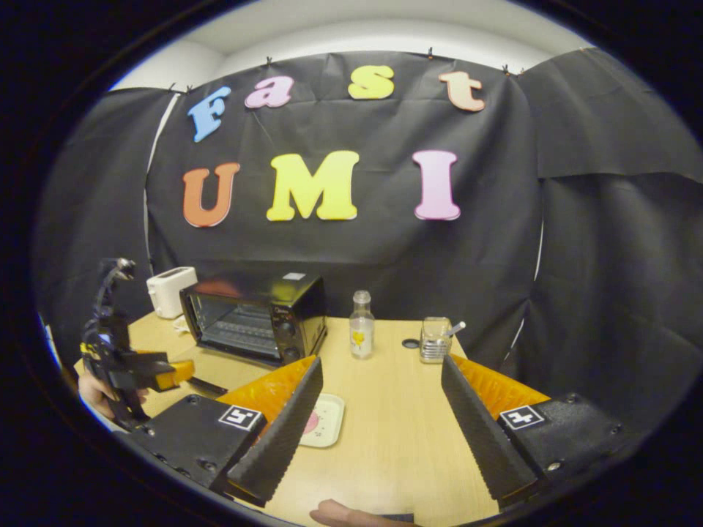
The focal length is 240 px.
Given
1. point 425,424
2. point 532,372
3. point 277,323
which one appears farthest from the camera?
point 532,372

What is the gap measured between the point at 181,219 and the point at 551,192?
157.0cm

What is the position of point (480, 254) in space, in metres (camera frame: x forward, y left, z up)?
(0.806, -0.492, 0.042)

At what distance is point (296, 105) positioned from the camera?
77.1cm

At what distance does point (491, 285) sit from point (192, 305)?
1.04 metres

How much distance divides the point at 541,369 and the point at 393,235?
2.782 ft

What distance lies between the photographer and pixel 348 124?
0.80 meters

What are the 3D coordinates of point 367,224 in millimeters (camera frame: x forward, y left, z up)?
(859, -59, 164)

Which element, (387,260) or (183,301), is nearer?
(183,301)

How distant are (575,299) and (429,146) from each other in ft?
2.73

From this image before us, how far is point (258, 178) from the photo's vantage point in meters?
0.85

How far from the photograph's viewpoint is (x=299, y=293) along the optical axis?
1.707 feet

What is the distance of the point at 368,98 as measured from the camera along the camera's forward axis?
2.479 ft

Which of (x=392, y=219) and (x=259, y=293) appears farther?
(x=392, y=219)

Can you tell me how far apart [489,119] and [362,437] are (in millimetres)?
1233

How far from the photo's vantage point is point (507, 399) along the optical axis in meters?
0.07

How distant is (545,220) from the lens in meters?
0.67

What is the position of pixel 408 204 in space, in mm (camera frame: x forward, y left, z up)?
(825, -207, 248)

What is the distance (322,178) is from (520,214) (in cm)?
79.2

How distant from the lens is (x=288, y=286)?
1.882ft

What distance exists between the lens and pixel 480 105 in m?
0.68

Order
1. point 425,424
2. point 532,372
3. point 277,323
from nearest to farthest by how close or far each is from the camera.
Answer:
point 425,424
point 277,323
point 532,372

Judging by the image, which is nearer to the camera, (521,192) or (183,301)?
(183,301)
